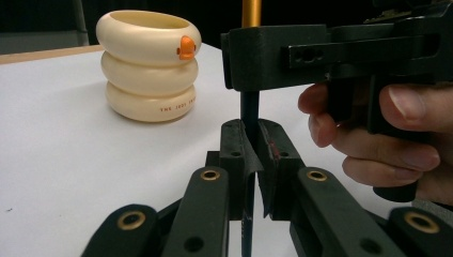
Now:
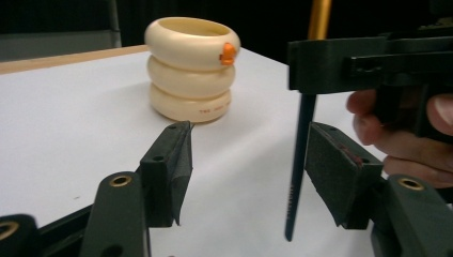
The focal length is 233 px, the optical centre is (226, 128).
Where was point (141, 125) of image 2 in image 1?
[96, 126]
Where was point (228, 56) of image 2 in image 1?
[186, 50]
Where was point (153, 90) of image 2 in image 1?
[109, 88]
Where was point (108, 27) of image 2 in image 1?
[74, 27]
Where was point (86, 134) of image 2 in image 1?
[29, 137]
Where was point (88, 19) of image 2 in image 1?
[49, 19]
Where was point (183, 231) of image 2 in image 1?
hidden
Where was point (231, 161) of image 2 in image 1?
[193, 160]
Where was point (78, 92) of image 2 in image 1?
[24, 92]
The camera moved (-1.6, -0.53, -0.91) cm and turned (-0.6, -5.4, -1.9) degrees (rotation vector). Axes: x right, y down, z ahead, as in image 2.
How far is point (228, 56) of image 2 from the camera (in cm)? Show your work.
In image 1: (186, 50)
Lens distortion: small
Corrected for the turn = (186, 50) rotated by (0.6, 5.4, 1.9) degrees = (211, 47)
Shift in x = 211 - 228 = -17 px
Pixels from centre = 211 - 226 = -15 px
Depth = (focal length * move right - pixels from centre * move ahead) / shift = (233 * (-1.6) - (-15) * (-0.91)) / (-17) = (-372.8 - 13.65) / (-17) = -386.45 / (-17) = 22.7 cm
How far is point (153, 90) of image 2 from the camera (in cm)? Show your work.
In image 1: (109, 88)
Lens distortion: small
Corrected for the turn = (109, 88) rotated by (0.6, 5.4, 1.9) degrees = (136, 84)
Shift in x = 136 - 153 = -17 px
Pixels from centre = 136 - 226 = -90 px
Depth = (focal length * move right - pixels from centre * move ahead) / shift = (233 * (-1.6) - (-90) * (-0.91)) / (-17) = (-372.8 - 81.9) / (-17) = -454.7 / (-17) = 26.7 cm
